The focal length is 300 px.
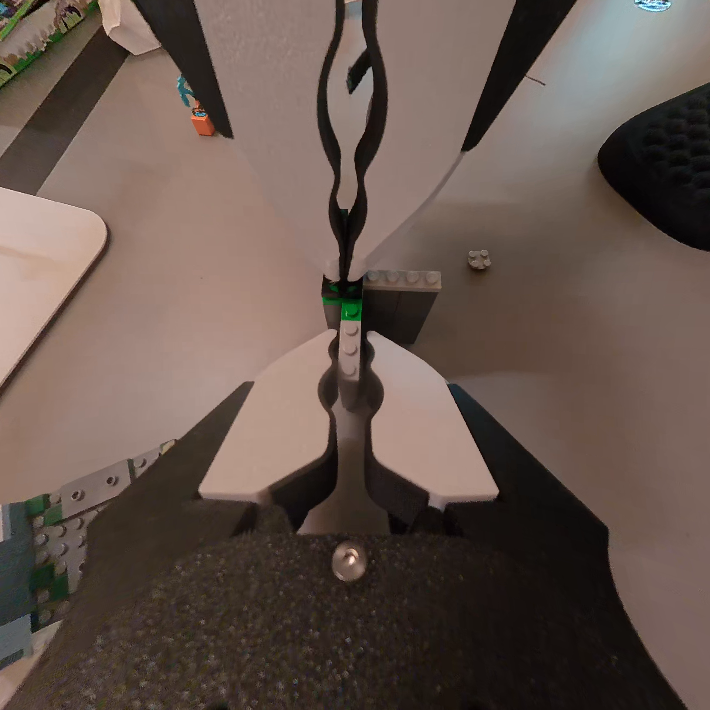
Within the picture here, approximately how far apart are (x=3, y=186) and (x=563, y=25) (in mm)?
523

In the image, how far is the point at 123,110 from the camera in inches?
10.14

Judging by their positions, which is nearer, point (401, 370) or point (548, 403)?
point (401, 370)

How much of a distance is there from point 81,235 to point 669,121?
1.415 feet

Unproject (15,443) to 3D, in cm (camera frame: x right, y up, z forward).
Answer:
(-18.5, -4.8, 16.2)

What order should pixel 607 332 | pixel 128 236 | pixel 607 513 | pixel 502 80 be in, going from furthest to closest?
pixel 128 236 → pixel 607 332 → pixel 607 513 → pixel 502 80

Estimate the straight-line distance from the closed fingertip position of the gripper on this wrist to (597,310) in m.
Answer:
0.163

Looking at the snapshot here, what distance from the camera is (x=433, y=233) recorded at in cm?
21.2

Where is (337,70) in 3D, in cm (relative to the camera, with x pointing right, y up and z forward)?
(-1.6, 26.4, 27.6)

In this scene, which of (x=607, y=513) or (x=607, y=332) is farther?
(x=607, y=332)

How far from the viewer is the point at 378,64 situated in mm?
65

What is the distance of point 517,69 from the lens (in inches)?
2.50

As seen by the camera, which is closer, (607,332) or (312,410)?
(312,410)

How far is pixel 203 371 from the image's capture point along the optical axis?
177mm

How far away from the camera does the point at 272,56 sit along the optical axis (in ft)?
0.198

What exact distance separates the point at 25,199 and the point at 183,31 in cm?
26.8

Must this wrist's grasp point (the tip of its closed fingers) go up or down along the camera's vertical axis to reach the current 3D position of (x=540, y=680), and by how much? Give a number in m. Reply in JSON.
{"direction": "down", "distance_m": 0.051}

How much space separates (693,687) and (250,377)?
9.75 inches

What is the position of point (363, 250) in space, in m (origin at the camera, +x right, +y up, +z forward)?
(0.003, 0.034, 0.098)

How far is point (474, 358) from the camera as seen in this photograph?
0.180 meters

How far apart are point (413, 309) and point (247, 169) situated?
19.1 cm

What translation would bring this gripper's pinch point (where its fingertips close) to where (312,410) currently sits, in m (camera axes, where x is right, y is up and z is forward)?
(-0.011, -0.025, -0.060)

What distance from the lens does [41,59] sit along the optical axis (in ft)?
0.926

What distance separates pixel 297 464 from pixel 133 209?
0.250 metres

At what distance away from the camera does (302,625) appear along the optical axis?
0.042 meters

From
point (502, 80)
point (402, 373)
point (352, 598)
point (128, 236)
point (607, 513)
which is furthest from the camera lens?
point (128, 236)

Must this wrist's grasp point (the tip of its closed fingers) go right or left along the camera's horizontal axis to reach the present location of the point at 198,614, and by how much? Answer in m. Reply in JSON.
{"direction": "left", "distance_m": 0.021}
